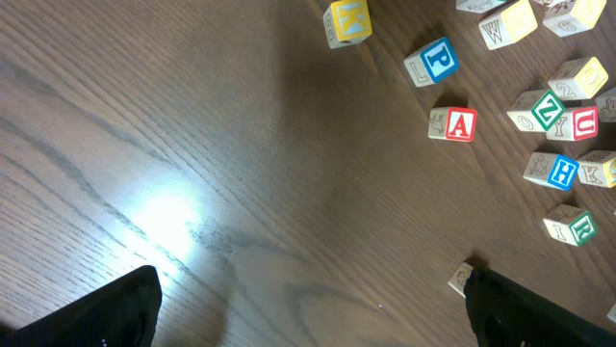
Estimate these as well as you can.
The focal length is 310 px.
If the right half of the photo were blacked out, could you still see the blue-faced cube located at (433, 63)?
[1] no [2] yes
[1] no
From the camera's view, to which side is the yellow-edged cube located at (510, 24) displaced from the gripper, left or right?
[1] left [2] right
[2] right
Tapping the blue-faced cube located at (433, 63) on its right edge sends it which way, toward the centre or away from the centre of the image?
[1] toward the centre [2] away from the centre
[1] toward the centre
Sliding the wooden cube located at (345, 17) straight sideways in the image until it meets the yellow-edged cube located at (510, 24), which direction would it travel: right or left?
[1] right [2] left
[1] right
